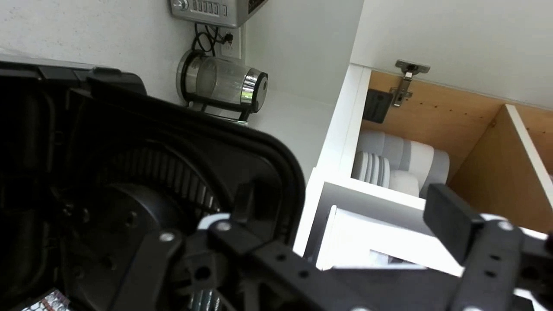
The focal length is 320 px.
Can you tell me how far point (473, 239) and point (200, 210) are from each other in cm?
13.0

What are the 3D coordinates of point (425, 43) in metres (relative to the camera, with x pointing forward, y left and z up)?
(0.616, -0.284, 0.220)

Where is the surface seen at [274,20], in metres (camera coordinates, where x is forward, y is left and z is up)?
(1.112, 0.016, 0.477)

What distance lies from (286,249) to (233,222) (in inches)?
1.16

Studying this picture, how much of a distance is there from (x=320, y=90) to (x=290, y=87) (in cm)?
11.8

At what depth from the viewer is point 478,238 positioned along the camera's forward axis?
10.4 cm

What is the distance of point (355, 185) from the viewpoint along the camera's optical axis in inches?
15.93

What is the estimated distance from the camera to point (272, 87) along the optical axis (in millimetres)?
1282

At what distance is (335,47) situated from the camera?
3.656ft

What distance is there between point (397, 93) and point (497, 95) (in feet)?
0.631

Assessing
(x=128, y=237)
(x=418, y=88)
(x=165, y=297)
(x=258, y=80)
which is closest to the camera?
(x=165, y=297)

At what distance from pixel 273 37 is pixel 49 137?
1.051 metres

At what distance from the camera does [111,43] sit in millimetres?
679

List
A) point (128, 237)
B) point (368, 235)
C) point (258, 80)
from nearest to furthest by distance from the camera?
point (128, 237) < point (368, 235) < point (258, 80)

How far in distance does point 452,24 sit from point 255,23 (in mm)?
728

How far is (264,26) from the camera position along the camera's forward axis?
1136mm

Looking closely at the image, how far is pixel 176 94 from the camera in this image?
1.001m

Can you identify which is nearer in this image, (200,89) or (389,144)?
(389,144)

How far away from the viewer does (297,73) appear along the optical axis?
47.88 inches

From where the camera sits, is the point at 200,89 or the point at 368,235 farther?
the point at 200,89

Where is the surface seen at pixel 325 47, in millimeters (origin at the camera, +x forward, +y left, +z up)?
(1126, -165, 387)

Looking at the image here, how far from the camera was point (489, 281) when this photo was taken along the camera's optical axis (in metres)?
0.080

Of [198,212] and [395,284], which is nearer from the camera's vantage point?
[395,284]
